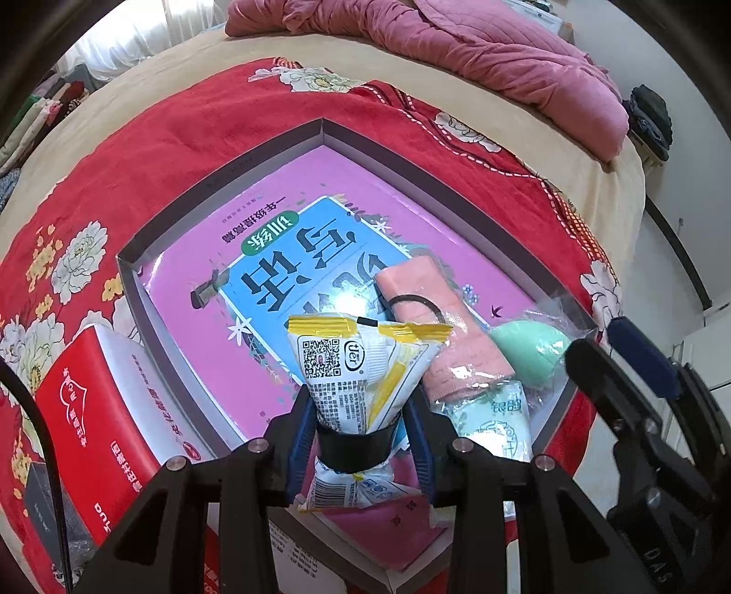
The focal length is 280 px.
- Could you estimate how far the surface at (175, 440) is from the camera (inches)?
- Looking through the camera, the surface at (175, 440) is about 3.7 in away.
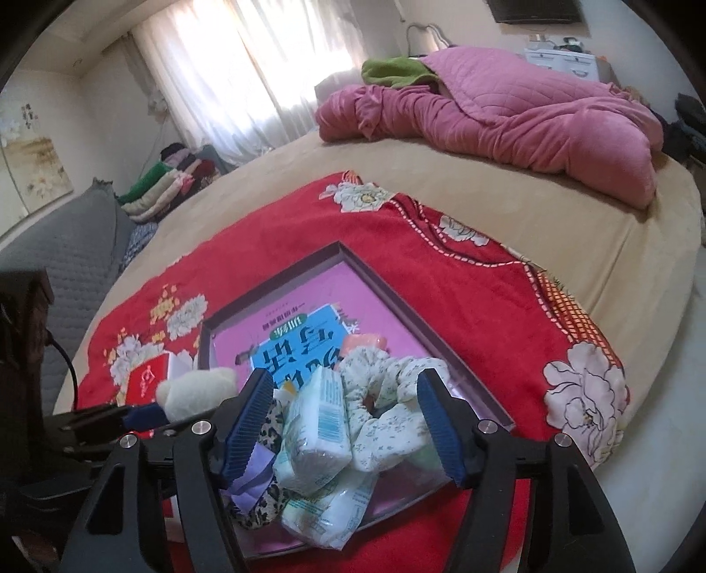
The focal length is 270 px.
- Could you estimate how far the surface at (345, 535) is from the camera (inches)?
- Looking through the camera, the surface at (345, 535) is about 4.5 in away.
